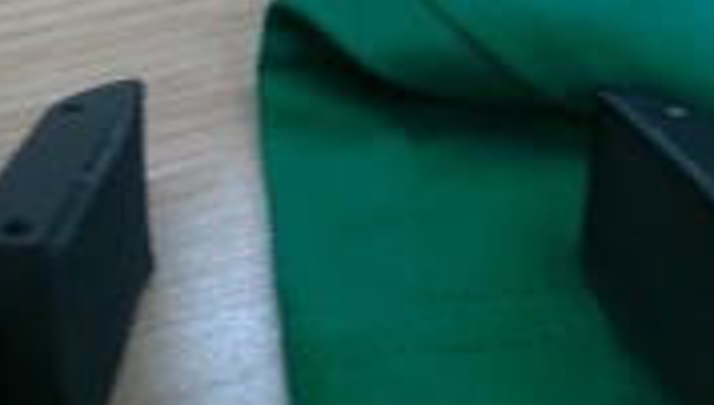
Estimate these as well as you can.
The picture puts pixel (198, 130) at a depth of 116 millimetres.
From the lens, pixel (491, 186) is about 99 millimetres away.
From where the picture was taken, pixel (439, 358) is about 102 millimetres away.
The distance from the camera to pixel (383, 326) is 103 millimetres.
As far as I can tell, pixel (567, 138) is 102 millimetres from the camera.
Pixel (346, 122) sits 101 millimetres from the camera.
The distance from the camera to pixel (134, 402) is 101 millimetres.
